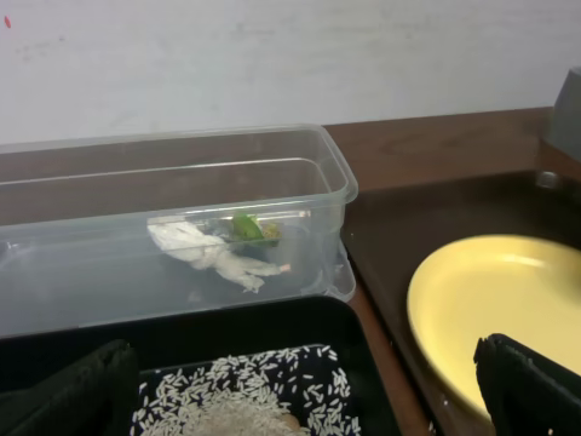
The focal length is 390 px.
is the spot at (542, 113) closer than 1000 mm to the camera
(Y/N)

Y.

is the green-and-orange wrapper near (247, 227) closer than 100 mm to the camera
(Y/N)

N.

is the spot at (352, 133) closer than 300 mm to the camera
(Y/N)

N.

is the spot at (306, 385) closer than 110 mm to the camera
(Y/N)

N.

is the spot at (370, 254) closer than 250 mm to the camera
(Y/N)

N.

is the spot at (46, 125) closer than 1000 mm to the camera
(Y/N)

Y.

